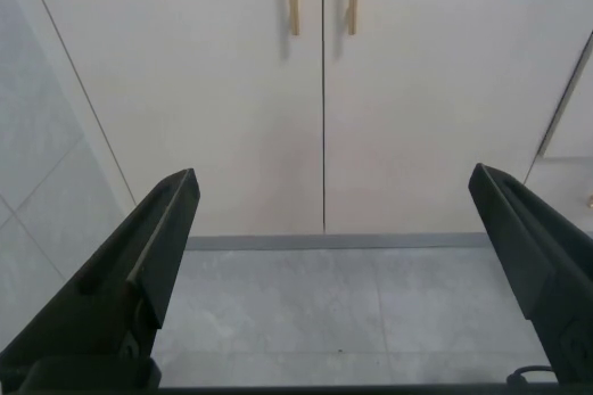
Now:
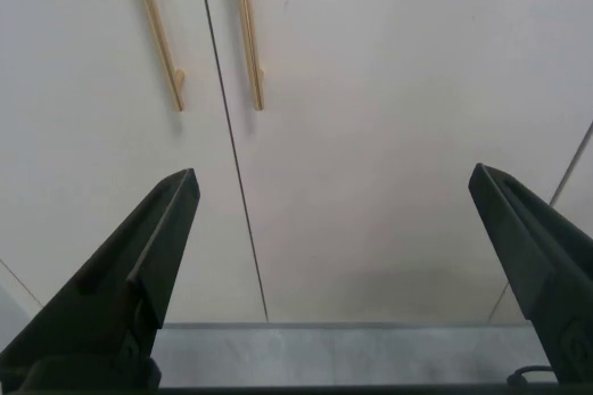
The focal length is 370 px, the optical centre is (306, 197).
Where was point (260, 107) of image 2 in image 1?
[352, 32]
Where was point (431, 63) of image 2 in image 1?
[470, 3]
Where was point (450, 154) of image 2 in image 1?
[477, 74]
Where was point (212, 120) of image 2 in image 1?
[318, 43]
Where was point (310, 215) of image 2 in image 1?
[372, 126]
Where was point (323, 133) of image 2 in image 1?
[392, 56]
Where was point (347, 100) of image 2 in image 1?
[412, 30]
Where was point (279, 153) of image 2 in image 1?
[359, 71]
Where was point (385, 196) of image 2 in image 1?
[429, 109]
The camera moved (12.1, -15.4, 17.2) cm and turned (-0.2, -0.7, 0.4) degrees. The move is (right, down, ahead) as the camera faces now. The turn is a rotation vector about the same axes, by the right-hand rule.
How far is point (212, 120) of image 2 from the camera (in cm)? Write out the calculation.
Same point in image 1: (318, 43)
Lens distortion: small
Corrected for the turn = (318, 43) rotated by (0.2, 0.7, -0.4) degrees = (321, 41)
Parallax in x = 321 - 212 = 109 px
Pixels from centre = 321 - 306 = 15 px
Depth = (focal length * move right - pixels from centre * move ahead) / parallax = (370 * 12.1 - 15 * 17.2) / 109 = (4477 - 258) / 109 = 4219 / 109 = 38.7 cm
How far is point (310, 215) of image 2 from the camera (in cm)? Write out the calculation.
Same point in image 1: (372, 126)
Lens distortion: small
Corrected for the turn = (372, 126) rotated by (0.2, 0.7, -0.4) degrees = (376, 124)
Parallax in y = 124 - 215 = -91 px
Pixels from centre = 124 - 197 = -73 px
Depth = (focal length * move down - pixels from centre * move ahead) / parallax = (370 * (-15.4) - (-73) * 17.2) / (-91) = (-5698 - (-1255.6)) / (-91) = -4442.4 / (-91) = 48.8 cm
